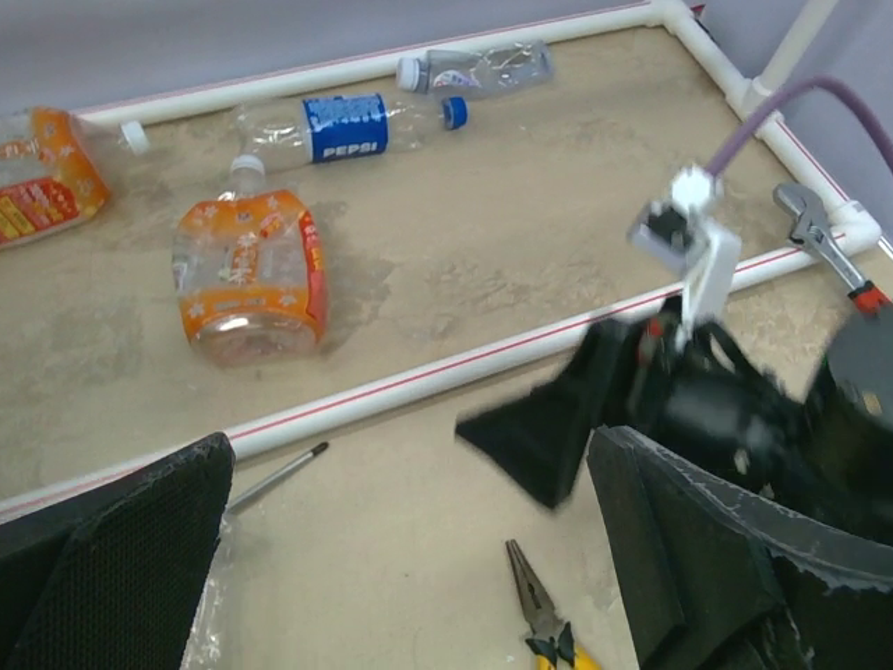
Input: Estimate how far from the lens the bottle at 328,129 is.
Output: 576 millimetres.
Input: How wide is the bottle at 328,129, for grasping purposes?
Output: 58 millimetres.
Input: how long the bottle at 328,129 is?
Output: 229 millimetres.
